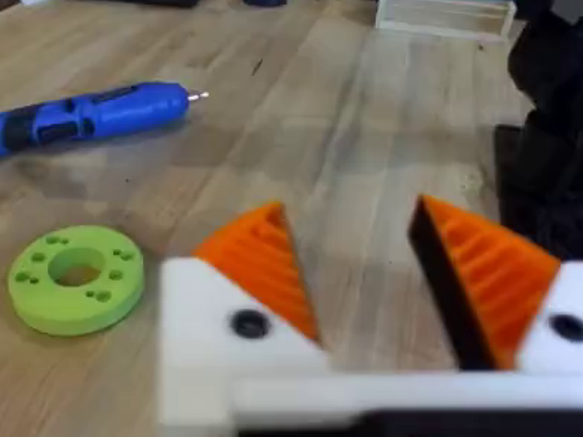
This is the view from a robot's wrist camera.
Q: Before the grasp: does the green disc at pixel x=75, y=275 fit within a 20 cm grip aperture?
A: yes
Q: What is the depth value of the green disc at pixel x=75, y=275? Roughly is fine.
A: roughly 38 cm
